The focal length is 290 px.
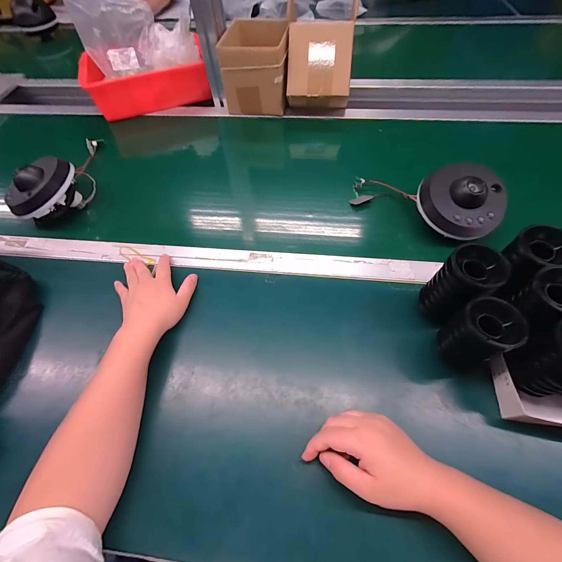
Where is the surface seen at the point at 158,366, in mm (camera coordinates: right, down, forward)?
(-160, 112, 376)

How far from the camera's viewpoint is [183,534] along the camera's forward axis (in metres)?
0.29

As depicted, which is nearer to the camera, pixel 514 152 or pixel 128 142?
pixel 128 142

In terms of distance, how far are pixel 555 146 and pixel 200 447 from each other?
1.69 meters

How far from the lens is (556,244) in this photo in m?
0.33

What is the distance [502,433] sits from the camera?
33.4 cm

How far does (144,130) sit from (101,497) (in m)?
0.84

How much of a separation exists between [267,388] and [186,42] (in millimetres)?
766

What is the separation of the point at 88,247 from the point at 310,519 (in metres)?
0.52

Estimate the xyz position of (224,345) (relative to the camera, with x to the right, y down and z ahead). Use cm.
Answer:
(-7.9, 9.1, 40.1)

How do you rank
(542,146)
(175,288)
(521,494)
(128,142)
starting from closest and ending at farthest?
(521,494)
(175,288)
(128,142)
(542,146)

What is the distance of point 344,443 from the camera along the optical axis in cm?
29.1

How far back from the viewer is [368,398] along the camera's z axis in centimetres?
35.8

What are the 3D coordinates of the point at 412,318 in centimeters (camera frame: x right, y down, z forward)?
(18.7, 5.4, 40.9)

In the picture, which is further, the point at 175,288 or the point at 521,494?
the point at 175,288

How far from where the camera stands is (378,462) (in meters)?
0.28

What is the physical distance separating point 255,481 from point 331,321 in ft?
0.71

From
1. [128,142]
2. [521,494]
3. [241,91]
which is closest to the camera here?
[521,494]

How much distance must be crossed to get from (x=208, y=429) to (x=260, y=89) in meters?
0.68

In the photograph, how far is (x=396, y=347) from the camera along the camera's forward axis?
38.8cm

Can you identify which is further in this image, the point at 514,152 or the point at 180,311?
the point at 514,152

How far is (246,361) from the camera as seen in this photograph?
390 mm

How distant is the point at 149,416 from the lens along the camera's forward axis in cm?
35.2
